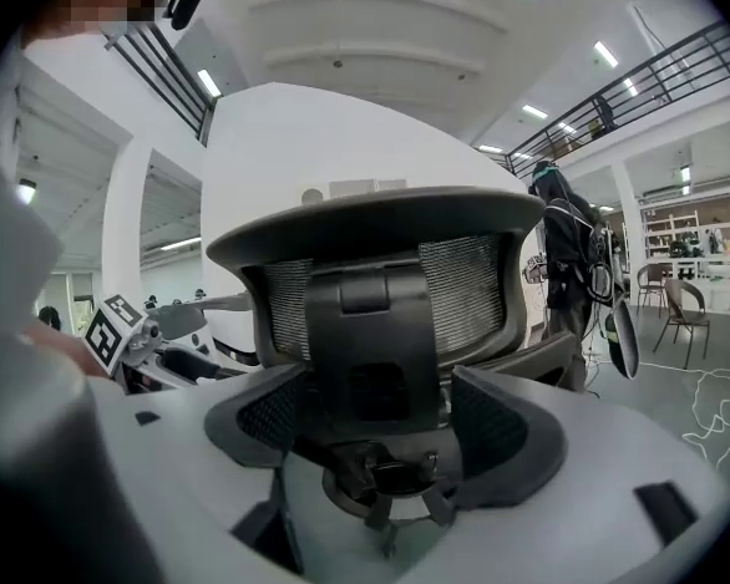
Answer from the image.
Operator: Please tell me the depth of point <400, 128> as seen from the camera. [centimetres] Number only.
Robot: 156.4
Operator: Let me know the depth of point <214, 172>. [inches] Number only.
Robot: 58.2
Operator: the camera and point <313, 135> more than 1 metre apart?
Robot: Yep
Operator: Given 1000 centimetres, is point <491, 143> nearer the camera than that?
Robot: Yep
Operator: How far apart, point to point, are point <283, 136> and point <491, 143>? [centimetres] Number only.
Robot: 651.6
